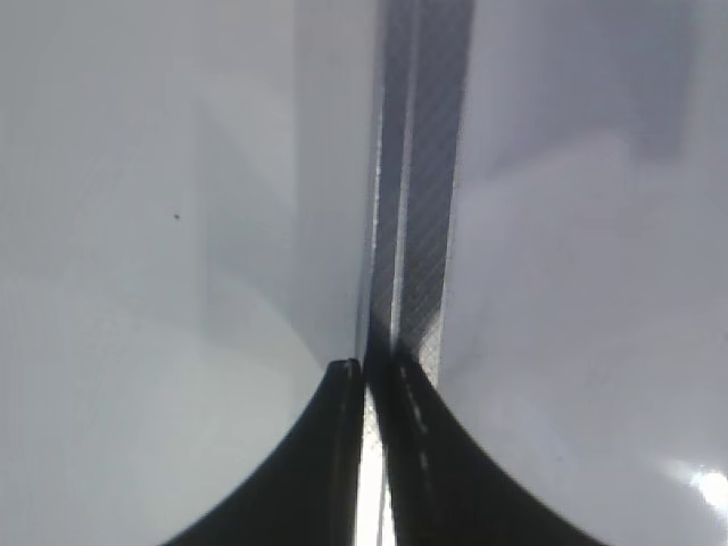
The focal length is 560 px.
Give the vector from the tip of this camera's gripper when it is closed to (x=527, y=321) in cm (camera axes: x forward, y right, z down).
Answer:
(0.3, 3.3, -2.1)

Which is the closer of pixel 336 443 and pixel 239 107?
pixel 336 443

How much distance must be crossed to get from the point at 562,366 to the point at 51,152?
0.388 feet

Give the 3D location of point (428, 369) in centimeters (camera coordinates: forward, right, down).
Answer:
(11.9, 1.4, 2.4)

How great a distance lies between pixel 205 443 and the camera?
0.135 m

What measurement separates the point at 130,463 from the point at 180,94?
8.7 cm

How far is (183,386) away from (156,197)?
4.4cm

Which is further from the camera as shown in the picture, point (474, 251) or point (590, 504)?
point (590, 504)

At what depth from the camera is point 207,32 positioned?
0.111 metres

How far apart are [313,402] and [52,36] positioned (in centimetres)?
8.6

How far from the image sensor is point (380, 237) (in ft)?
0.365

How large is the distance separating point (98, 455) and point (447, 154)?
0.352 feet

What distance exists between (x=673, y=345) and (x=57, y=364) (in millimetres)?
139

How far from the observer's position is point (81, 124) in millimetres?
114

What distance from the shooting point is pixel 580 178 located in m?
0.115

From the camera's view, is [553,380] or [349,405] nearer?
[349,405]

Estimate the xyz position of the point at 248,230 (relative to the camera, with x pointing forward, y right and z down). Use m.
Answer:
(0.122, -0.025, -0.005)

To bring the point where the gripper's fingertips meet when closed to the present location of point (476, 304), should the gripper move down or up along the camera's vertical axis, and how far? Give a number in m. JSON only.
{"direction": "up", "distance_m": 0.025}

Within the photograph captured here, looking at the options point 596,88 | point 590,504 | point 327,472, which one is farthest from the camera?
point 590,504

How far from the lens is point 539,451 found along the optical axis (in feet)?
0.431

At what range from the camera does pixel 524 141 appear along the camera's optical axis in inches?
4.43

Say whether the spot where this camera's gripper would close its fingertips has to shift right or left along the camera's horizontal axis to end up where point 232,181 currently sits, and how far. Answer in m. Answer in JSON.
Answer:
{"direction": "left", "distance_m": 0.031}

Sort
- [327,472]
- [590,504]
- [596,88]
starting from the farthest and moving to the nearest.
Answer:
[590,504], [596,88], [327,472]

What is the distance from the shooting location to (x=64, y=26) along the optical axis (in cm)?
11.0

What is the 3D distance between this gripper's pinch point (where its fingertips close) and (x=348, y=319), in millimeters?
22

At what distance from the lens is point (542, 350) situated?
12.5 centimetres

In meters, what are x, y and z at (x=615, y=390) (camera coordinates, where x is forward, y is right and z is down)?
(0.128, 0.057, 0.031)
